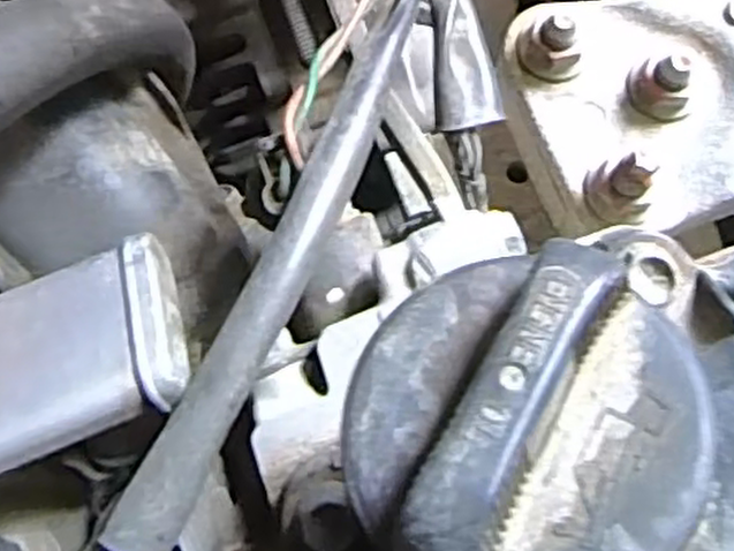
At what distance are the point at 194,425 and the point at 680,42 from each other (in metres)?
0.159

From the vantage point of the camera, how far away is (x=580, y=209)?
0.723ft

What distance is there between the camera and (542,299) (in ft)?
0.348

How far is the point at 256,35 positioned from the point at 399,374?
6.55 inches

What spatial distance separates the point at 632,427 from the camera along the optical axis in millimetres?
111

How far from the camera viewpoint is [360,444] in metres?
0.118

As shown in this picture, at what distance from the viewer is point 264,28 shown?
0.259m

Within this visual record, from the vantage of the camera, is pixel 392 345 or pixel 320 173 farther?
pixel 320 173

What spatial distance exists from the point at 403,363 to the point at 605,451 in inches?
1.14

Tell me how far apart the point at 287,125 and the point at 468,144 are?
0.156ft

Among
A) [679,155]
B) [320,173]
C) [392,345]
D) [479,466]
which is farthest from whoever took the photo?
[679,155]

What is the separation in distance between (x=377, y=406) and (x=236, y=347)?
3.3 centimetres

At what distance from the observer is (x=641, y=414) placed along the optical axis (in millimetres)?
112

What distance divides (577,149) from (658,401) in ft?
0.391

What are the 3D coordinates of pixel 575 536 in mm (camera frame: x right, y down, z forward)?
(25, 31, 107)

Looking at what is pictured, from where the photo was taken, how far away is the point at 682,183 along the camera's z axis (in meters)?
0.215

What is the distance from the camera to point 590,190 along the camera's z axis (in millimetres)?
216

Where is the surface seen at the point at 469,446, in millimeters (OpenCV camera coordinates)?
(12, 19, 100)

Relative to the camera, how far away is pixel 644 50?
0.726ft

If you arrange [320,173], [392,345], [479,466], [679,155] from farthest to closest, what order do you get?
1. [679,155]
2. [320,173]
3. [392,345]
4. [479,466]

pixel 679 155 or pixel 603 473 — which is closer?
pixel 603 473

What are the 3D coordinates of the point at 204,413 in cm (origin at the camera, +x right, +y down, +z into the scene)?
(-2.5, 2.1, 14.1)

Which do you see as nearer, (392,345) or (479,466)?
(479,466)
